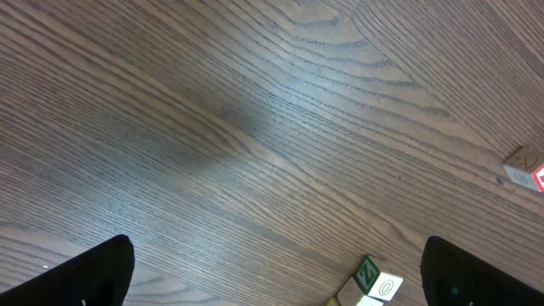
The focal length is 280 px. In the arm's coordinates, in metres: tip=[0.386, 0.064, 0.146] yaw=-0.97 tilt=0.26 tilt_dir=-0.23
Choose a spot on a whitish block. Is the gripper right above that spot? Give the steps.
Whitish block: at (524, 165)
Where the gripper would land: (238, 144)
Error right in the image ≈ 0.293 m
Error up in the image ≈ -0.030 m
Image right, in the arm's axes = (cos(yaw), sin(yaw)) = (cos(-0.97), sin(-0.97)) = (0.565, -0.825)
Image up, in the arm's axes = (-sin(yaw), cos(yaw)) = (0.825, 0.565)
Move = error right · image right + error up · image up = 0.293 · (0.565, -0.825) + (-0.030) · (0.825, 0.565) = (0.141, -0.259) m
Target = tip + move = (0.386, 0.064) + (0.141, -0.259) = (0.527, -0.195) m
Distance to move = √(0.141² + (-0.259)²) = 0.295 m
Lined up (within 0.02 m)? 0.295 ≥ 0.02, so no
